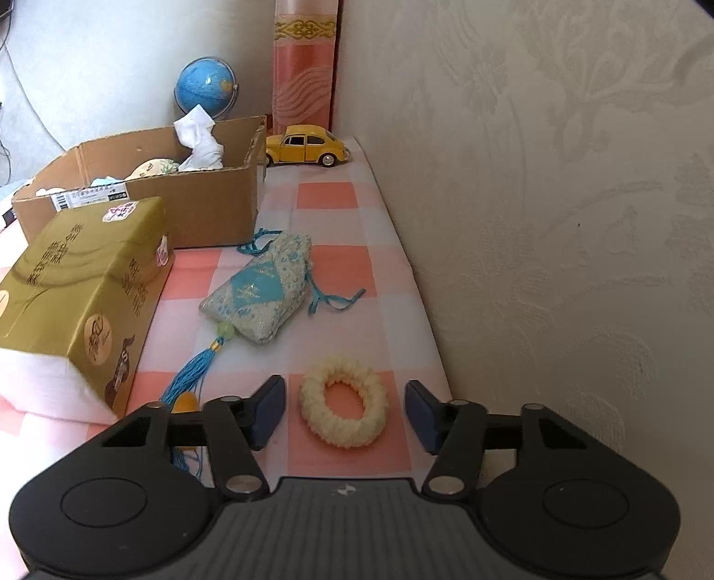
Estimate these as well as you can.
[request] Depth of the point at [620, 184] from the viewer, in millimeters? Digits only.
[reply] 75
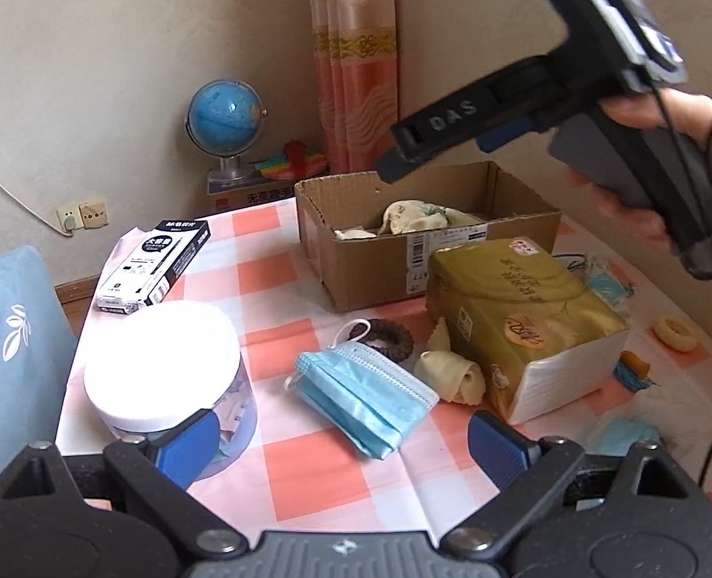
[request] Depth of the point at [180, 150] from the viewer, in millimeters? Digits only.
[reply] 1171
